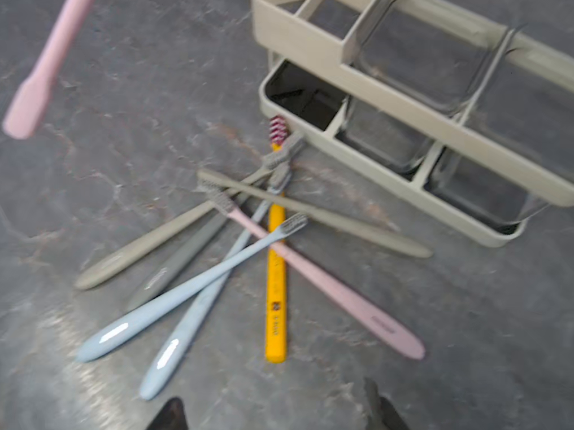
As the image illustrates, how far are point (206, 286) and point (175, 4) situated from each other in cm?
27.5

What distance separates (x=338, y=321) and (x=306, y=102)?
0.555ft

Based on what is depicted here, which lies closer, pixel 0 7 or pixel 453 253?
pixel 453 253

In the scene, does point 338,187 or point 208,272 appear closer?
point 208,272

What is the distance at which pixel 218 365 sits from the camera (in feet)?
0.869

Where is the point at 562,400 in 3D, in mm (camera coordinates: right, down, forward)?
(183, 116, 263)

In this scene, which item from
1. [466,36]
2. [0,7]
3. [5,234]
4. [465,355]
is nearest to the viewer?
[466,36]

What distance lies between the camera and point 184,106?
1.105 ft

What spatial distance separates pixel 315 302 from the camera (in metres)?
0.281

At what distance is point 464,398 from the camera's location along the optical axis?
0.262 m

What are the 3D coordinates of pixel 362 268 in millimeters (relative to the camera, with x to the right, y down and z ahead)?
(57, 37, 290)

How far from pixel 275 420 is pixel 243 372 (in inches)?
1.38

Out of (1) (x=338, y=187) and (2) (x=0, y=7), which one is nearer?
(1) (x=338, y=187)

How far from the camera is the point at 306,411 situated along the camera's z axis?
25.7cm

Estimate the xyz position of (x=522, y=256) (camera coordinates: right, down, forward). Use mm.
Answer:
(178, 29, 296)

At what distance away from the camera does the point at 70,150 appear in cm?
32.0

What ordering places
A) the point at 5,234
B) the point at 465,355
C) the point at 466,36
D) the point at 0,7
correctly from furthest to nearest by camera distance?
the point at 0,7 → the point at 5,234 → the point at 465,355 → the point at 466,36

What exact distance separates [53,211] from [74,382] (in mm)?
125

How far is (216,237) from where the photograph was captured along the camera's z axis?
0.296m

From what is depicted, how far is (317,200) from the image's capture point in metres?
0.309

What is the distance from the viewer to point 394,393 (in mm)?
261

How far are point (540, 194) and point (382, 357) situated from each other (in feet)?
0.453

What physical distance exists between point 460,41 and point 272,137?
14.8 cm
